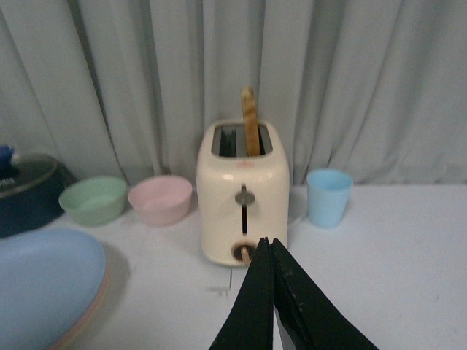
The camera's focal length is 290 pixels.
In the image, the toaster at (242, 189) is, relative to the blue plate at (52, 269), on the right.
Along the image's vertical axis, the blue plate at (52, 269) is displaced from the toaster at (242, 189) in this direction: down.
